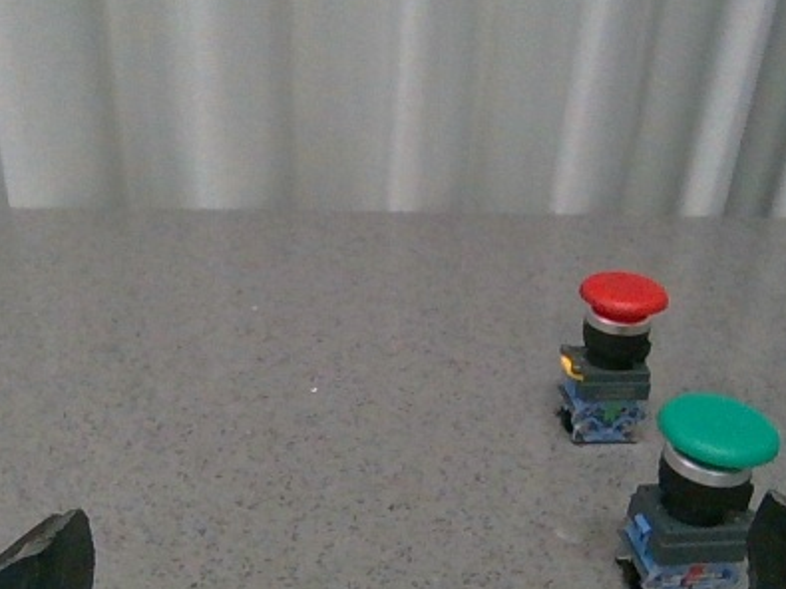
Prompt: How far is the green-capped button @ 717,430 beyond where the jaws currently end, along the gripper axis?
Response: 13cm ahead.

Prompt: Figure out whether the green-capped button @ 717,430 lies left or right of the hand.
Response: Should be right.

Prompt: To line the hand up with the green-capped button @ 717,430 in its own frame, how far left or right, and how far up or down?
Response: Move the gripper 12cm to the right and 8cm down.

